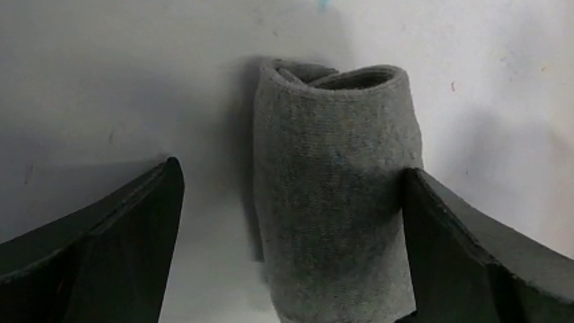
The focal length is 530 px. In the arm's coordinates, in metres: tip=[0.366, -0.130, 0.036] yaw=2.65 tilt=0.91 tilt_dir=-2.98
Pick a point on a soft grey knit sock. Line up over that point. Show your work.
Soft grey knit sock: pixel (335, 134)
Where the gripper would land: (291, 176)
Error right in the picture ≈ 0.010 m
Error up in the picture ≈ 0.012 m
Picture right, in the arm's axes = (cos(yaw), sin(yaw)) = (cos(2.65), sin(2.65)) = (-0.882, 0.472)
Picture up, in the arm's axes = (-sin(yaw), cos(yaw)) = (-0.472, -0.882)
Move = error right × picture right + error up × picture up = 0.010 × (-0.882, 0.472) + 0.012 × (-0.472, -0.882) = (-0.014, -0.006) m
Target = tip + move = (0.366, -0.130) + (-0.014, -0.006) = (0.352, -0.136) m
Distance to move = √((-0.014)² + (-0.006)²) = 0.015 m
Lined up already (within 0.02 m)? 0.015 < 0.02, so yes
